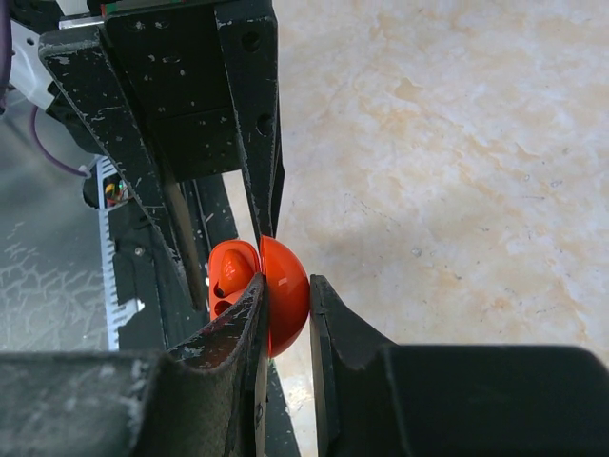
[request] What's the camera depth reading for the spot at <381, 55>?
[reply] 0.468 m
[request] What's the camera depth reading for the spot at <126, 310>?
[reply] 0.406 m
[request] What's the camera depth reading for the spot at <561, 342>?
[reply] 0.297 m
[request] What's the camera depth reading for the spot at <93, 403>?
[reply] 0.031 m
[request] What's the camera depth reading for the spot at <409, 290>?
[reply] 0.344 m
